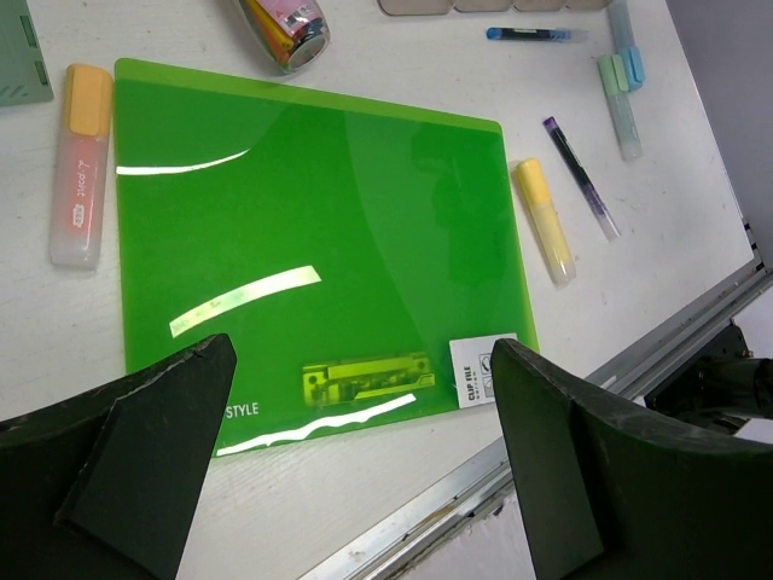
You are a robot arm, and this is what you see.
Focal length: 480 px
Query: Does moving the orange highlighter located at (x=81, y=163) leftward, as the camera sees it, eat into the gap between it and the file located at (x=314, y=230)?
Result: No.
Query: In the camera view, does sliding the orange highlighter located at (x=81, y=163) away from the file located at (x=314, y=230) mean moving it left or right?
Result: Left.
